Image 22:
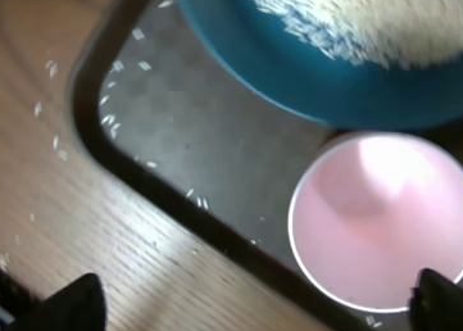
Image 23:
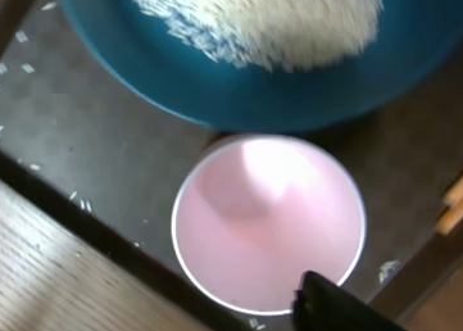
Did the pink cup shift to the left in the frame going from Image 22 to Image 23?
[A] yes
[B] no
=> [A] yes
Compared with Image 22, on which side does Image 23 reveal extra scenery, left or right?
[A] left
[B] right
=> [B] right
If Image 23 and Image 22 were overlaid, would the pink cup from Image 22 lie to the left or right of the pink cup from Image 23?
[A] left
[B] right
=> [B] right
